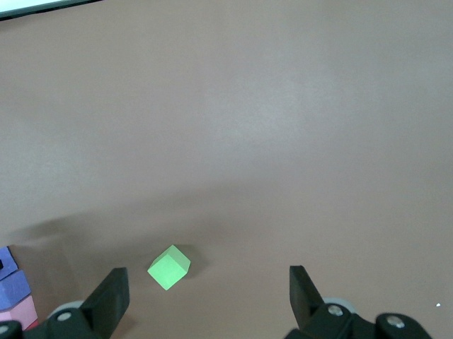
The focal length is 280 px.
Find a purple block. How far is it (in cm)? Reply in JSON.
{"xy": [14, 288], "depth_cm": 60.1}
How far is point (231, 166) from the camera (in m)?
0.612
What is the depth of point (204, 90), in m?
0.599
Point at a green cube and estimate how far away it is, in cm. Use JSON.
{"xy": [168, 267], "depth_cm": 57.1}
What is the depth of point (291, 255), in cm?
62.8
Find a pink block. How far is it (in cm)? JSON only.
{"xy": [23, 312], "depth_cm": 60.7}
